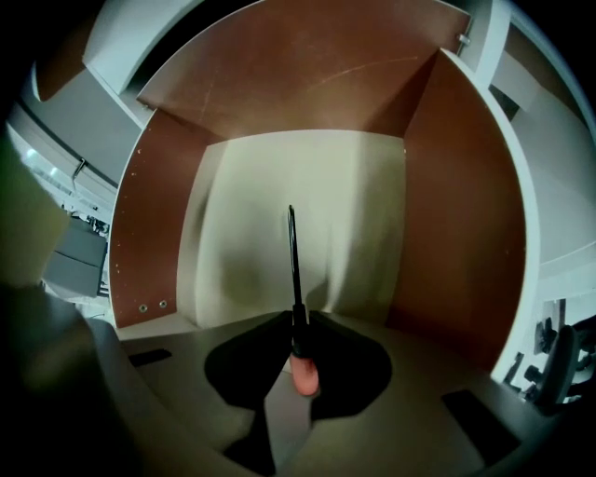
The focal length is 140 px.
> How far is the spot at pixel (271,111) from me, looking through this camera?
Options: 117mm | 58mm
117mm
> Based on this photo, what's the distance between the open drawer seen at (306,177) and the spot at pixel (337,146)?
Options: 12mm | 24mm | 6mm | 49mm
49mm
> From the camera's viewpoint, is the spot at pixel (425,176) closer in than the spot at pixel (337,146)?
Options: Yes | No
Yes
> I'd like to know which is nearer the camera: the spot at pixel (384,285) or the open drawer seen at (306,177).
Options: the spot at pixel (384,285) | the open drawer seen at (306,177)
the spot at pixel (384,285)
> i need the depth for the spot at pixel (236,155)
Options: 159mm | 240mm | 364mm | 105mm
159mm
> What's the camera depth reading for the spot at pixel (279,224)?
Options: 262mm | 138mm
138mm
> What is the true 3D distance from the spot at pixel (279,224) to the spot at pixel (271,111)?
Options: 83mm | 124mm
124mm
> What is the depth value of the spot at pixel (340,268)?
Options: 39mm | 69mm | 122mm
122mm
